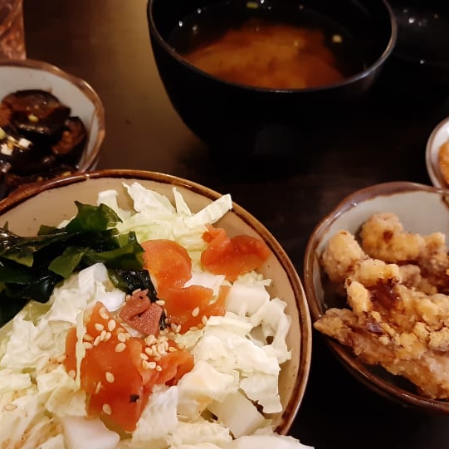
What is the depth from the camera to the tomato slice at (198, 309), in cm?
20.3
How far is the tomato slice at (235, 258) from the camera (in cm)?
20.9
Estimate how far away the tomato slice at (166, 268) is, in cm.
20.9
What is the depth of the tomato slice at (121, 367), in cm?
17.2
